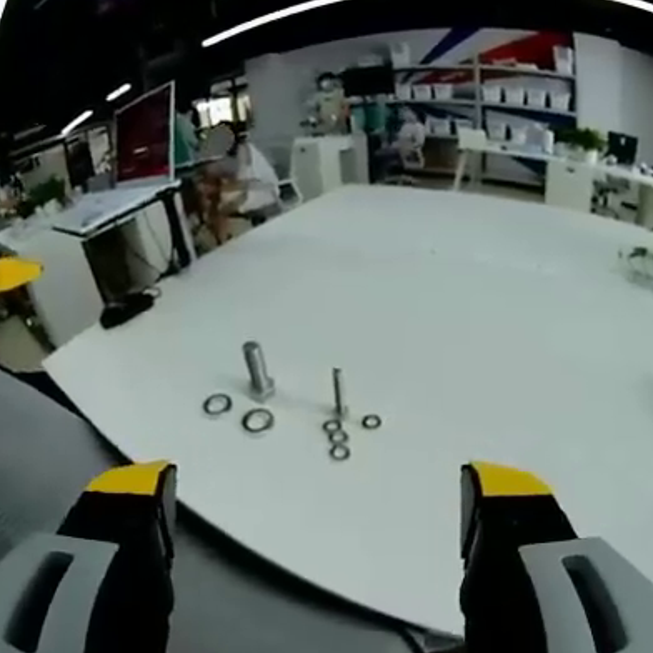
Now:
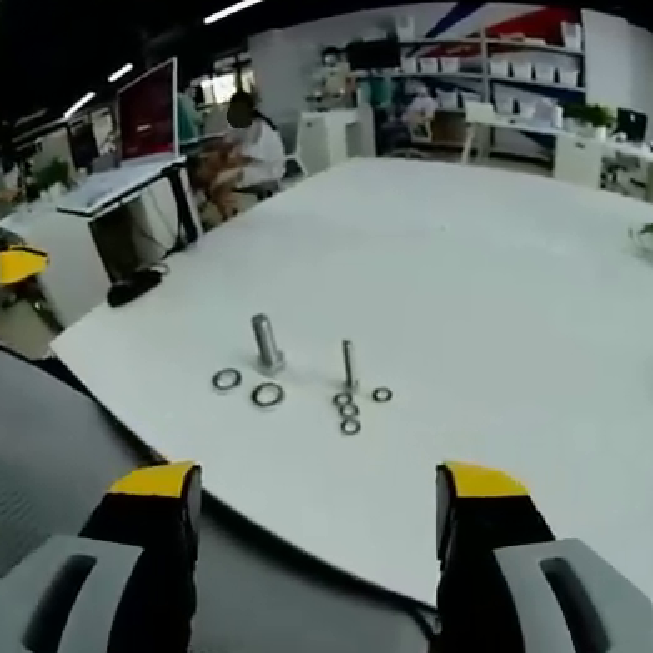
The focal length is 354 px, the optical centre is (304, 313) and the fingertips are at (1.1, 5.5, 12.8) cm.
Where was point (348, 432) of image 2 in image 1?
[337, 458]
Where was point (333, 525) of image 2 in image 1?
[322, 548]
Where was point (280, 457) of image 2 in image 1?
[269, 481]
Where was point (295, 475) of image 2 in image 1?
[284, 499]
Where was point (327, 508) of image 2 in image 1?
[315, 532]
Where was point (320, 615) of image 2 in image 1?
[308, 634]
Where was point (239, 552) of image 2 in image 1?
[226, 572]
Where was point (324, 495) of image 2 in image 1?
[312, 519]
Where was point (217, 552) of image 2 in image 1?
[204, 570]
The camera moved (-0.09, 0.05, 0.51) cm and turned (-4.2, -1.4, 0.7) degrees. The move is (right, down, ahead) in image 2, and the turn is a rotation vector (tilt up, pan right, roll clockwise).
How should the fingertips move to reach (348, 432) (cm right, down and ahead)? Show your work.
Match in image 1: (337, 458)
Lens distortion: small
With the camera's turn undone = (337, 458) rotated by (4.2, 1.4, -0.7) degrees = (346, 428)
Disparity in y = 428 − 432 = -4 px, too small to triangulate
Estimated depth ≈ 30.7 cm
Right of the camera ≈ 4.0 cm
Down from the camera ≈ 10.9 cm
Offset = (right, down, depth) − fingertips = (4.0, 10.9, 30.7) − (1.1, 5.5, 12.8) = (2.9, 5.4, 17.9) cm
Would the fingertips close on that exact spot? no
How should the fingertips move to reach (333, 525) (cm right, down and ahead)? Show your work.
Match in image 1: (322, 548)
Lens distortion: too large to triangulate
Estimated depth ≈ 23.6 cm
Right of the camera ≈ 2.3 cm
Down from the camera ≈ 16.3 cm
Offset = (right, down, depth) − fingertips = (2.3, 16.3, 23.6) − (1.1, 5.5, 12.8) = (1.2, 10.8, 10.8) cm
Would the fingertips close on that exact spot? no
